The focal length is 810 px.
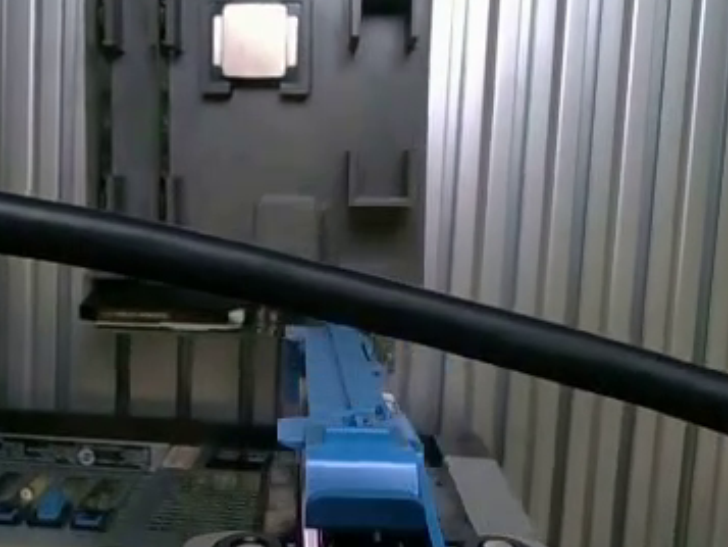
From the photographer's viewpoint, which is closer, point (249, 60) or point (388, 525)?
point (388, 525)

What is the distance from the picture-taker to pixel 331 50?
0.479 meters

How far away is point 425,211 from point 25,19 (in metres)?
0.272

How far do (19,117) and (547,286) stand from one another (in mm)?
343

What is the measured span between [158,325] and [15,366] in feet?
0.457

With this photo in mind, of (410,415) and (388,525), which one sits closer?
(388,525)

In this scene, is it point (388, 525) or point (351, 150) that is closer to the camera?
point (388, 525)

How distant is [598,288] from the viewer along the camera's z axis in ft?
1.666

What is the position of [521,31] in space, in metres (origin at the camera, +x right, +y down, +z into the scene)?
(0.093, -0.145, 0.493)

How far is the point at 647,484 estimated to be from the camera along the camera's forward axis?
52.0 cm

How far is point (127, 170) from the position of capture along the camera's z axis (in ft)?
1.572

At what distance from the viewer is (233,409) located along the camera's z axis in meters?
0.503

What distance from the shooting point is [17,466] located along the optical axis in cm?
46.1

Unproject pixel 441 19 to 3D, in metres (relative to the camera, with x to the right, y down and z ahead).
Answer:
(0.046, -0.153, 0.489)

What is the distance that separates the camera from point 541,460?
1.691 feet

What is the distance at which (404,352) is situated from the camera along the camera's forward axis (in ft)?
1.654

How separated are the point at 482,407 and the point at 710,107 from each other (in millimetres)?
228

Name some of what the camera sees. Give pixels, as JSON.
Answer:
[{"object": "black cable", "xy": [255, 272]}]
